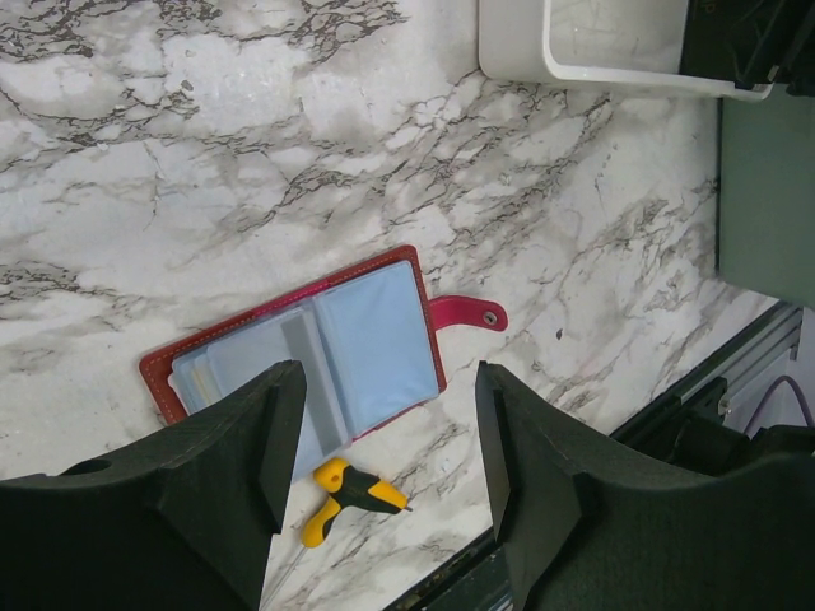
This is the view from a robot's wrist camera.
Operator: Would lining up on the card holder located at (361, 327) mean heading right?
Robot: No.
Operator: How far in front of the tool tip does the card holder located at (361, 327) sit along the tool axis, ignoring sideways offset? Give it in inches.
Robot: 3.7 in.
